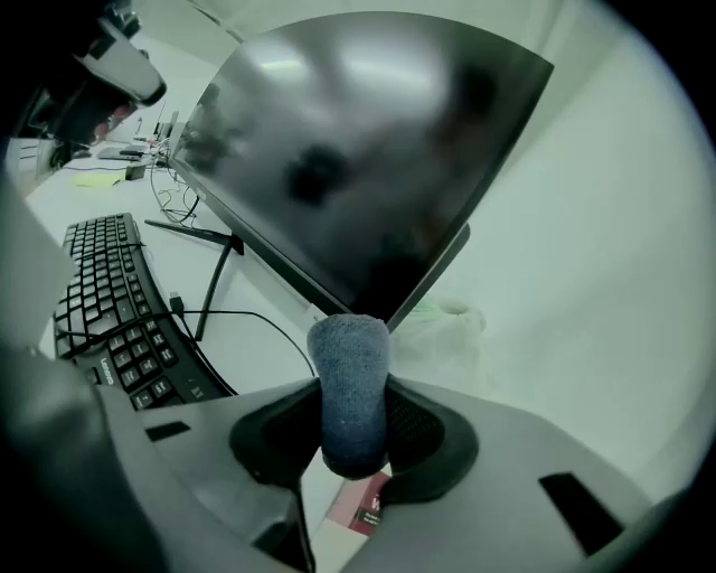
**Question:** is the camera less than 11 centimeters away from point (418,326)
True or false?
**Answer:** False.

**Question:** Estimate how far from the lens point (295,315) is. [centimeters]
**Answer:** 27.0 centimeters.

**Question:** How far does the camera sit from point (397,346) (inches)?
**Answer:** 10.4 inches.

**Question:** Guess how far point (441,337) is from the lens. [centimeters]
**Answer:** 25.8 centimeters.

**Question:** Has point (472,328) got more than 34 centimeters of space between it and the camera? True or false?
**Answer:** False.

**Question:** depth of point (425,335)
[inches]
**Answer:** 10.4 inches.

